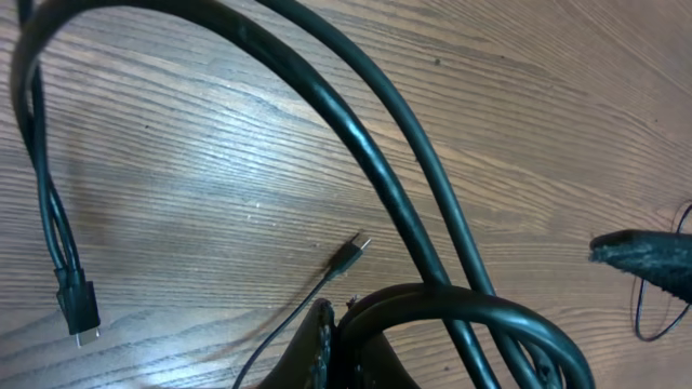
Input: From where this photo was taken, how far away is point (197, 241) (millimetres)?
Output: 245 millimetres
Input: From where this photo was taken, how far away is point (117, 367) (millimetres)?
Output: 227 millimetres
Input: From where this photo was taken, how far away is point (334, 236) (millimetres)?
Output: 295 millimetres
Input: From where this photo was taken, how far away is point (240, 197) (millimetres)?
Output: 257 millimetres
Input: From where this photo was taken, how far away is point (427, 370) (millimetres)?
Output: 354 millimetres
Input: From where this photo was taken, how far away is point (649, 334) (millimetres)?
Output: 581 millimetres
